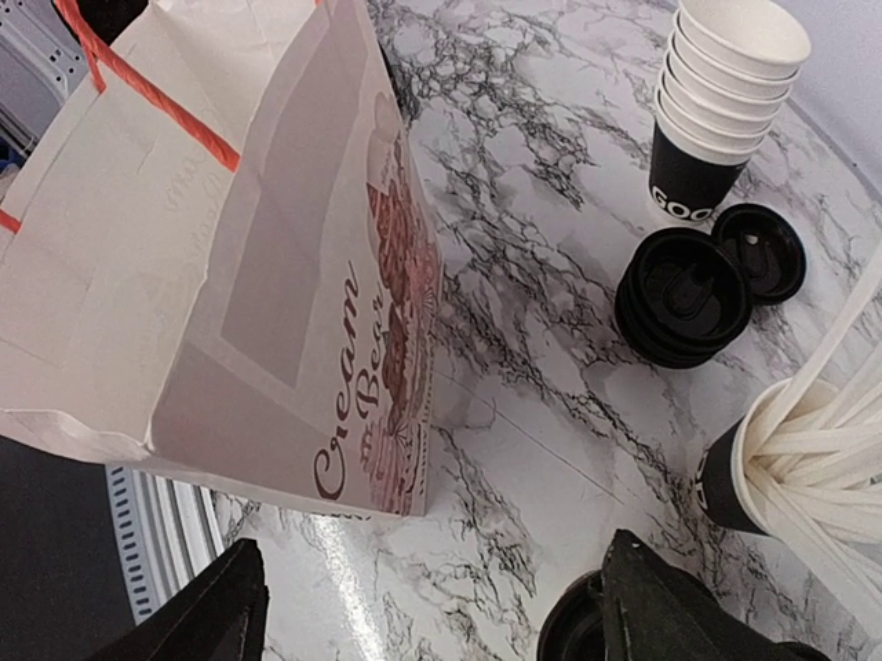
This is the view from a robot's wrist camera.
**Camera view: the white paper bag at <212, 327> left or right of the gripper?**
Looks like left.

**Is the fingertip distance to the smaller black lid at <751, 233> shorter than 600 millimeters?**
yes

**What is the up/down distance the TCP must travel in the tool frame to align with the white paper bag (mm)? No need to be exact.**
50 millimeters up relative to the gripper axis.

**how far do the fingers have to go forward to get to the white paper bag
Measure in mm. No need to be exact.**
That'd be 16 millimeters.

